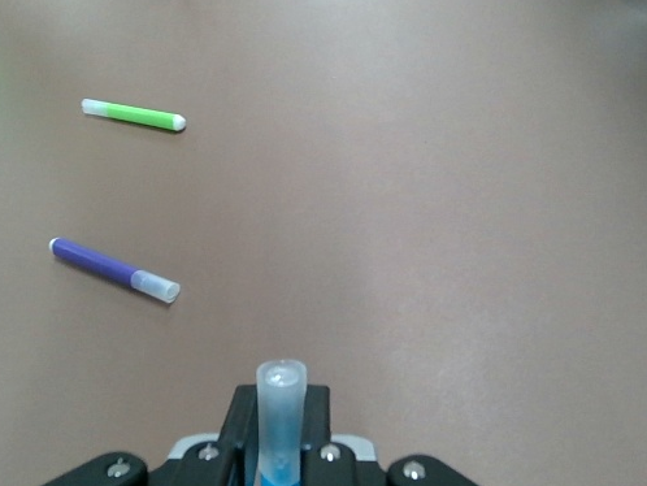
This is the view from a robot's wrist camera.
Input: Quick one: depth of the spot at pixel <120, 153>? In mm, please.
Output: 489 mm
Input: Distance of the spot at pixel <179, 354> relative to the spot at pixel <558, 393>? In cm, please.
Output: 24.2 cm
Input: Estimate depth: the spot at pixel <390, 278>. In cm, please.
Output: 35.5 cm
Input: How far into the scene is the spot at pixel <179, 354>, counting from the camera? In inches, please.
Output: 13.7 in
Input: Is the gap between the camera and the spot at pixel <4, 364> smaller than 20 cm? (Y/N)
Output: N
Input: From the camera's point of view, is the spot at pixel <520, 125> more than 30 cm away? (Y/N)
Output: Y
